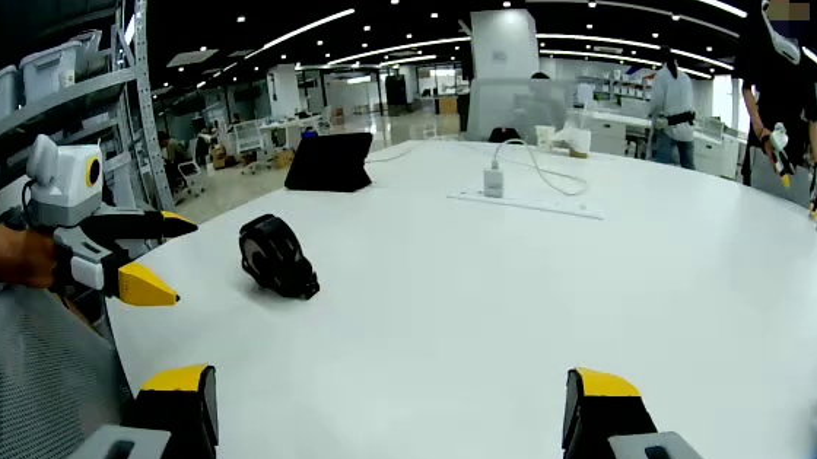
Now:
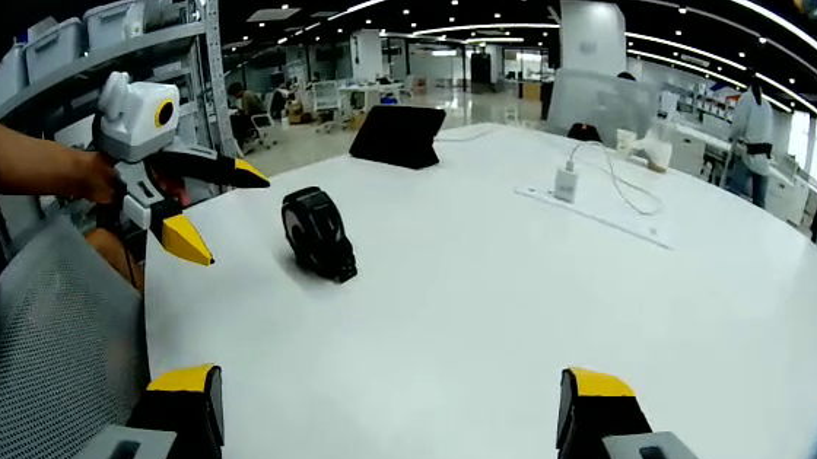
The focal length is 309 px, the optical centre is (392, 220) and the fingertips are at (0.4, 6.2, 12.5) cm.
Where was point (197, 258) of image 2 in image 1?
[160, 300]
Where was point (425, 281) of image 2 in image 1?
[384, 285]
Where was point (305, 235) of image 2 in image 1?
[267, 259]
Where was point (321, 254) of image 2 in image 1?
[284, 275]
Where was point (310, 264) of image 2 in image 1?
[274, 287]
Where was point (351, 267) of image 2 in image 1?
[314, 283]
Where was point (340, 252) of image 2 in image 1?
[301, 272]
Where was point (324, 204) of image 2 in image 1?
[281, 229]
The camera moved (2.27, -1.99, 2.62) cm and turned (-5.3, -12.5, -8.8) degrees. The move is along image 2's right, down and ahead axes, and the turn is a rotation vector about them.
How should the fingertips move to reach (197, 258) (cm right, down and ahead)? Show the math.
In image 1: (160, 300)
Lens distortion: too large to triangulate
Estimated depth ≈ 21.0 cm
Right of the camera ≈ -15.5 cm
Down from the camera ≈ 3.1 cm
From the fingertips = (right, down, depth) − fingertips = (-15.5, 3.1, 21.0) − (0.4, 6.2, 12.5) = (-15.9, -3.1, 8.5) cm
Between the fingers? no
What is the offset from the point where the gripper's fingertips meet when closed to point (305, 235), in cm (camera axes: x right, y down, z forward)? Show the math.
In image 1: (267, 259)
Lens distortion: too large to triangulate
Estimated depth ≈ 31.9 cm
Right of the camera ≈ -9.2 cm
Down from the camera ≈ 1.6 cm
From the fingertips = (right, down, depth) − fingertips = (-9.2, 1.6, 31.9) − (0.4, 6.2, 12.5) = (-9.6, -4.6, 19.4) cm
Between the fingers? no
